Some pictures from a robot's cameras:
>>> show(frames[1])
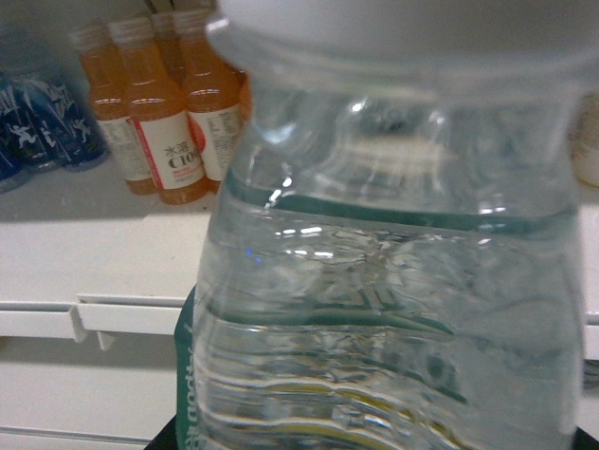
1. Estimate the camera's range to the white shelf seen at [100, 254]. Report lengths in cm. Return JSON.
{"estimate_cm": 40.8}
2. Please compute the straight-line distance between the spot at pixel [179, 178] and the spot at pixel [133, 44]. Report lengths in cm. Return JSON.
{"estimate_cm": 14.1}
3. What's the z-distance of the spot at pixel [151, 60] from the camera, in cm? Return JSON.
{"estimate_cm": 38.7}
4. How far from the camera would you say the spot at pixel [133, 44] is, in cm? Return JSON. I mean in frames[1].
{"estimate_cm": 37.5}
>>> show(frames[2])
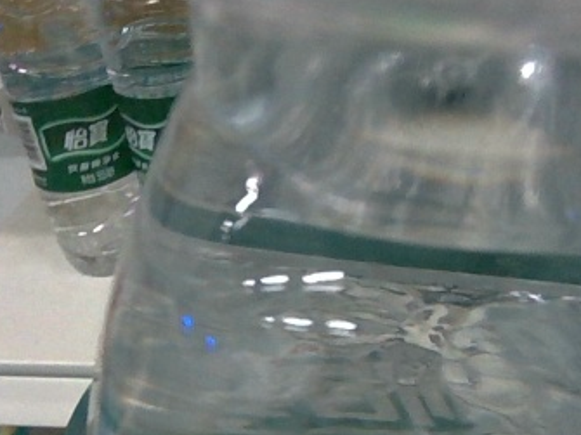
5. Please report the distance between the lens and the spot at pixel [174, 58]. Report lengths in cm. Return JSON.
{"estimate_cm": 34.6}
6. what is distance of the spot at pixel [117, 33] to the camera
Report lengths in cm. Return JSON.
{"estimate_cm": 34.8}
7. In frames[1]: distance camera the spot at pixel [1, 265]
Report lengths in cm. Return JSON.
{"estimate_cm": 41.6}
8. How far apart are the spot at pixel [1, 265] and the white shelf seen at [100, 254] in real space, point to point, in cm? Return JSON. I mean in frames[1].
{"estimate_cm": 11.4}
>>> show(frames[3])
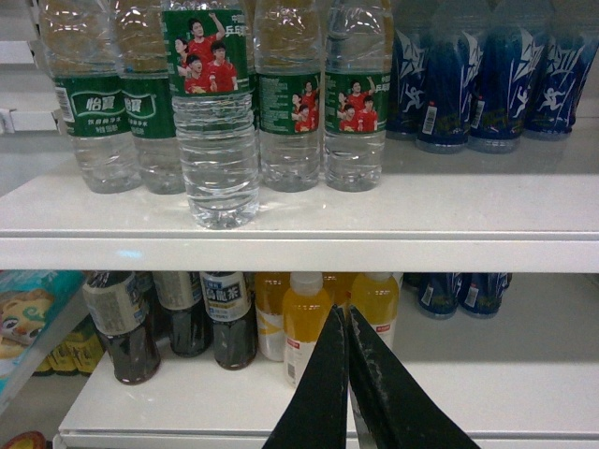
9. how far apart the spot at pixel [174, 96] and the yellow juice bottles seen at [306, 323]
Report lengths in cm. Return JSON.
{"estimate_cm": 29.7}
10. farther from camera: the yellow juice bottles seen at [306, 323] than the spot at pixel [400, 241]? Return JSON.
{"estimate": true}
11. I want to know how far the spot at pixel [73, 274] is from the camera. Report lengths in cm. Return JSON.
{"estimate_cm": 61.4}
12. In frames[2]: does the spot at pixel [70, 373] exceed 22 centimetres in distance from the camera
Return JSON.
{"estimate": true}
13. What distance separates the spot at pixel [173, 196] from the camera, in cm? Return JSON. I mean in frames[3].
{"estimate_cm": 38.6}
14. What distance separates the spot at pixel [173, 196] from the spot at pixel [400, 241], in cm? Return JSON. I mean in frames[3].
{"estimate_cm": 23.2}
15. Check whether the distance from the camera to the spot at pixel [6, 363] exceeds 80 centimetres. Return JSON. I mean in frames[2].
{"estimate": false}
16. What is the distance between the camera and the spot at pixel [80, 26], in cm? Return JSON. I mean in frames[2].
{"estimate_cm": 35.9}
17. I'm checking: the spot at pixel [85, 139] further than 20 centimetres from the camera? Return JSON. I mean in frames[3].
{"estimate": true}
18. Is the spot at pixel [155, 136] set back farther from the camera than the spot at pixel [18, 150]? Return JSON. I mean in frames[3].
{"estimate": false}
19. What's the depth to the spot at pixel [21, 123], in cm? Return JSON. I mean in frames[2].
{"estimate_cm": 38.3}
